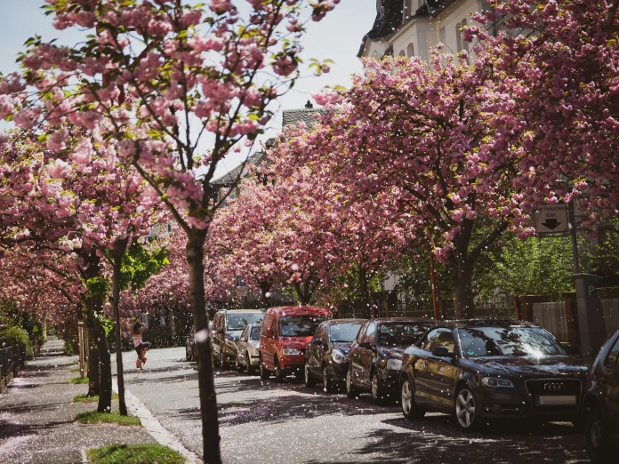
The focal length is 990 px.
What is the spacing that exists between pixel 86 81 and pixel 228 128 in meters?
1.32

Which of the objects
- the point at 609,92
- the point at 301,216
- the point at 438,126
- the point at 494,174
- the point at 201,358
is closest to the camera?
the point at 201,358

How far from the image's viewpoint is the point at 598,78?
13.9 meters

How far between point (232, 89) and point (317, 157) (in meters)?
12.5

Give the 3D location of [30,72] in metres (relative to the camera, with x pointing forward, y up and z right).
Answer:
(9.00, 1.45, -2.54)

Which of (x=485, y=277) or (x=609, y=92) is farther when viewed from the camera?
(x=485, y=277)

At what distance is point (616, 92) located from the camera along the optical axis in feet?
43.6

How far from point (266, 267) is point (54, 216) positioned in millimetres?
23500

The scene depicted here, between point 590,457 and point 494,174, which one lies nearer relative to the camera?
point 590,457

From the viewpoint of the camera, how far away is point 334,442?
13.0 meters

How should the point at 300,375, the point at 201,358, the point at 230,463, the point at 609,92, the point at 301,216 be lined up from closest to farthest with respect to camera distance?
1. the point at 201,358
2. the point at 230,463
3. the point at 609,92
4. the point at 300,375
5. the point at 301,216

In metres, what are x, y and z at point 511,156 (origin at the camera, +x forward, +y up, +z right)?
(17.51, 1.32, 3.56)

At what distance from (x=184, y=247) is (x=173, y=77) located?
171 ft

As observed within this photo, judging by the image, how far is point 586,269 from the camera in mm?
29908

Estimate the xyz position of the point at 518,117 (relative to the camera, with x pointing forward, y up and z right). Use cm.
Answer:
(1448, 166, 305)

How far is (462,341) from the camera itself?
14253 millimetres

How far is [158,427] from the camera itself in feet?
53.7

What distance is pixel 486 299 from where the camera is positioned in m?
32.4

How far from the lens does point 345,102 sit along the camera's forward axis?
20044 millimetres

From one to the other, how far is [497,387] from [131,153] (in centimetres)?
671

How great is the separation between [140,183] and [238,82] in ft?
30.4

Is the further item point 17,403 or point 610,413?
point 17,403

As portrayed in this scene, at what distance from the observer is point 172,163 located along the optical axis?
8281mm
